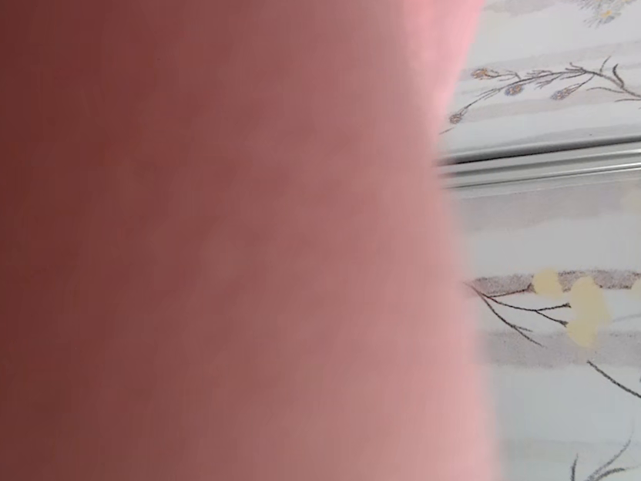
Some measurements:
Which one's further back, pixel x=551, y=60 or pixel x=603, y=343?
Answer:
Pixel x=603, y=343.
the depth at pixel x=577, y=290? A rough figure will do. Write numbers in words.
Answer:
Seventy-five centimetres.
How far off is pixel x=544, y=104 from whoever took this picture? A rough figure will do. Write numbers in words.
Answer:
Sixty-seven centimetres.
How far is pixel x=502, y=405 from where the picture was taken? A rough figure will do. Write numbers in words.
Answer:
Seventy-four centimetres.
